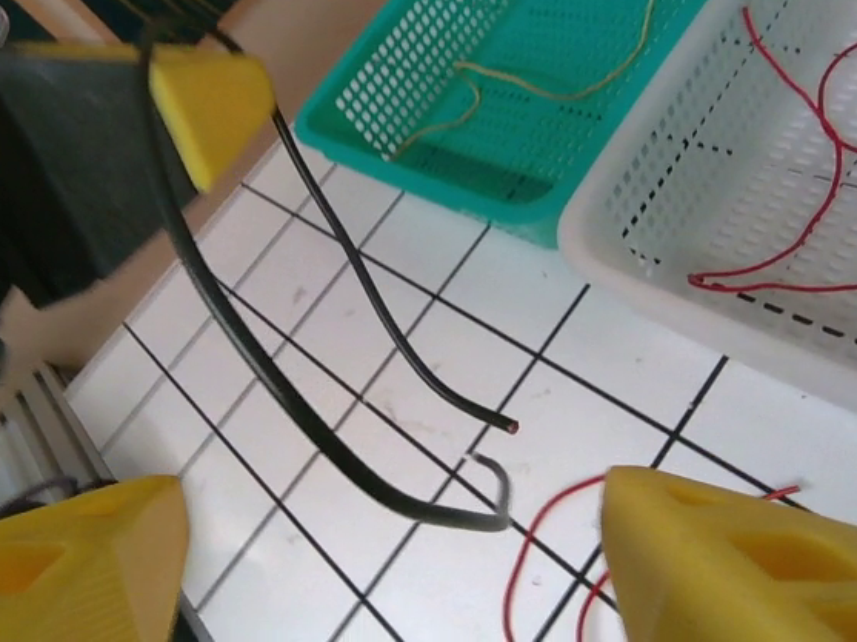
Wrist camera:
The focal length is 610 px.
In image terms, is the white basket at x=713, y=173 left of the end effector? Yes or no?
no
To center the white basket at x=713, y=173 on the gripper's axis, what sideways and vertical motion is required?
223 mm right, then 45 mm down
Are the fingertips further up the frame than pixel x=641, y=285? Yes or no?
no
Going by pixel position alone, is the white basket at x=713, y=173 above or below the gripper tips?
above
